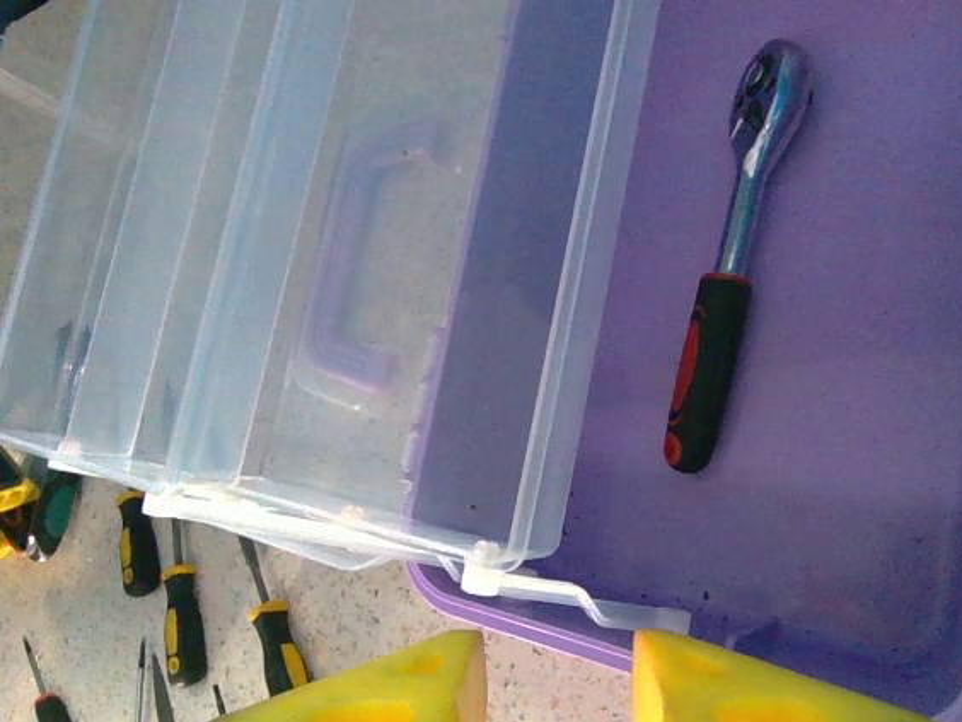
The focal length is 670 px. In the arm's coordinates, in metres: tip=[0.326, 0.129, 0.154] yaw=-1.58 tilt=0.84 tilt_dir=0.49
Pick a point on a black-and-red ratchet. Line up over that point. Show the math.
Black-and-red ratchet: at (730, 273)
Going straight down, the gripper lands at: (763, 620)
Error right in the image ≈ 0.002 m
Error up in the image ≈ 0.113 m
Image right, in the arm's axes = (cos(yaw), sin(yaw)) = (cos(-1.58), sin(-1.58)) = (-0.009, -1.000)
Image up, in the arm's axes = (-sin(yaw), cos(yaw)) = (1.000, -0.009)
Move = error right × image right + error up × image up = 0.002 × (-0.009, -1.000) + 0.113 × (1.000, -0.009) = (0.113, -0.003) m
Goal = tip + move = (0.326, 0.129) + (0.113, -0.003) = (0.439, 0.126) m
Length of the move = √(0.113² + (-0.003)²) = 0.113 m
Lined up before the move (within 0.02 m)? 0.113 ≥ 0.02, so no
